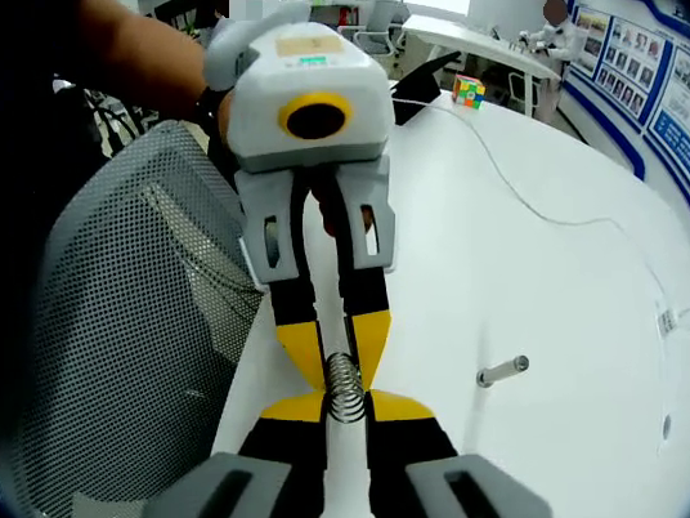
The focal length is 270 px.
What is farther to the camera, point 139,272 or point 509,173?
point 509,173

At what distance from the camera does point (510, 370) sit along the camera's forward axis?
150 millimetres

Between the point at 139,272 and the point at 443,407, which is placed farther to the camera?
the point at 443,407

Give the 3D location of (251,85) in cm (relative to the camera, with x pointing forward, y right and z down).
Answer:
(7.5, -3.2, -5.9)

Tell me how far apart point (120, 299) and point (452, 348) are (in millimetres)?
261

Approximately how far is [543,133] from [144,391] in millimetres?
786

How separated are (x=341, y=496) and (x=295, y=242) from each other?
0.184m

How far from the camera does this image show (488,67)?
1.612 meters

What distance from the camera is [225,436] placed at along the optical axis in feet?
0.545

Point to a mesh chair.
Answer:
(149, 333)

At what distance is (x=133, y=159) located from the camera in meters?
0.136

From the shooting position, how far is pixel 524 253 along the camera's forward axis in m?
0.263

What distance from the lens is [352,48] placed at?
81 mm

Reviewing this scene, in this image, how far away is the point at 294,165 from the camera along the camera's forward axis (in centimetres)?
13.1

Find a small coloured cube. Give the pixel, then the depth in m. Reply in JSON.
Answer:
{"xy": [470, 92], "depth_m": 0.450}

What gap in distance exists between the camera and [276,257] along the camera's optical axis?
0.136 meters

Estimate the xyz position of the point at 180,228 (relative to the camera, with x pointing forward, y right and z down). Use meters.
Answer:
(0.180, -0.126, -0.024)

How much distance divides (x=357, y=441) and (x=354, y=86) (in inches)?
8.44
